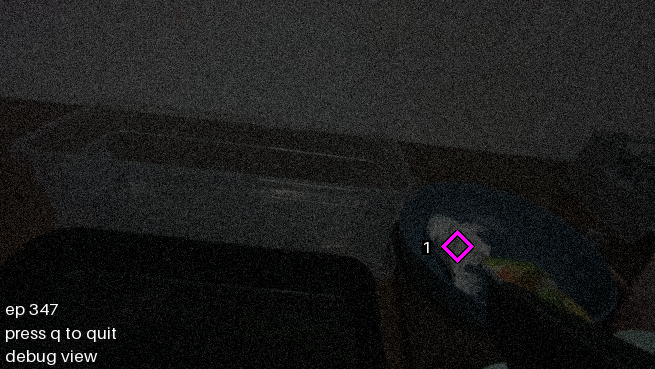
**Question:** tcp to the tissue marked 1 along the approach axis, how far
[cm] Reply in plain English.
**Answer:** I'd say 20.3 cm.

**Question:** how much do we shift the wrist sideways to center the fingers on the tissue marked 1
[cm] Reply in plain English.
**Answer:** That's 12.9 cm to the right.

